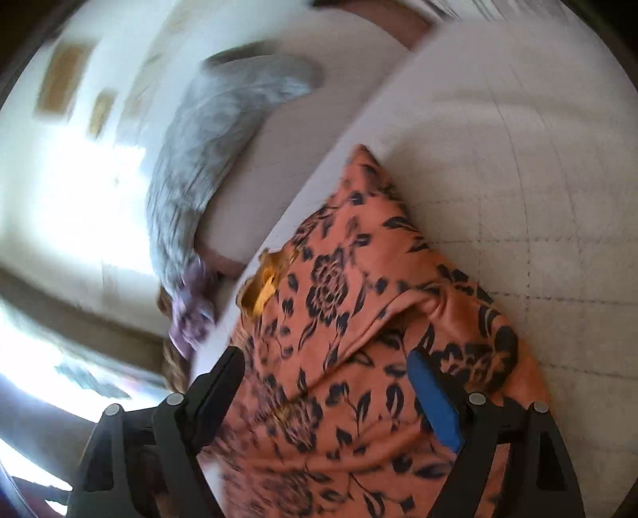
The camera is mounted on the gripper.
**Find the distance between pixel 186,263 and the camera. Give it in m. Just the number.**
0.548

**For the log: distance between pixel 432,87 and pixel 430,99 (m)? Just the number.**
0.025

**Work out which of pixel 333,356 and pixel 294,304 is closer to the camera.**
pixel 333,356

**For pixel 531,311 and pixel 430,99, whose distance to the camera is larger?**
pixel 430,99

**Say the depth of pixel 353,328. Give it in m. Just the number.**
0.177

